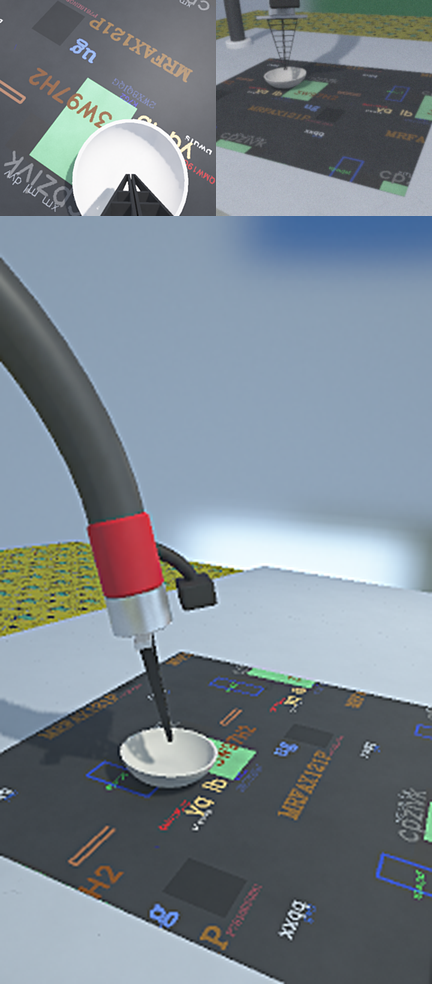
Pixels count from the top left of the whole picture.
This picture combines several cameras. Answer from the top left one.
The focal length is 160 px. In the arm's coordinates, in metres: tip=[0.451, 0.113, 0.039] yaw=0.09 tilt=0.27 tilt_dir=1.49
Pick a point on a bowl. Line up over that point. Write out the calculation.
Bowl: at (129, 156)
Spot straight below the gripper: (126, 171)
Gap right in the picture ≈ 0.003 m
Gap up in the picture ≈ 0.015 m
Picture right, in the arm's axes = (cos(yaw), sin(yaw)) = (cos(0.09), sin(0.09)) = (0.996, 0.090)
Picture up, in the arm's axes = (-sin(yaw), cos(yaw)) = (-0.090, 0.996)
Move = gap right × picture right + gap up × picture up = 0.003 × (0.996, 0.090) + 0.015 × (-0.090, 0.996) = (0.002, 0.015) m
Target = tip + move = (0.451, 0.113) + (0.002, 0.015) = (0.453, 0.128) m
Distance to move = √(0.002² + 0.015²) = 0.015 m
Lined up before the move (within 0.02 m)? 0.015 < 0.02, so yes
